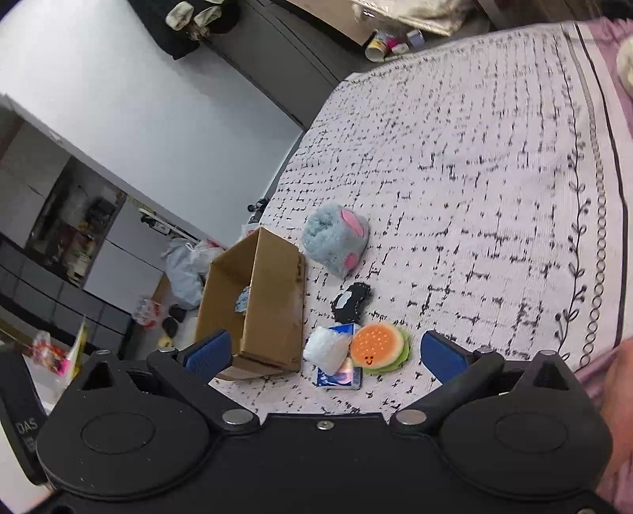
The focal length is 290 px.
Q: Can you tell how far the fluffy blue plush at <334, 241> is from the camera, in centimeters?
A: 35.7
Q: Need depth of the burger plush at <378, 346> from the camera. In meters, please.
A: 0.264
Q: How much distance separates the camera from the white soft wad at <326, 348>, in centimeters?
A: 27.6
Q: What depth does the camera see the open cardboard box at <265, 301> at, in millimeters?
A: 363
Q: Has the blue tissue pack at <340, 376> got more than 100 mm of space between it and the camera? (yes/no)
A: yes
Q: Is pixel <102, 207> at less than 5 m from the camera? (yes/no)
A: yes
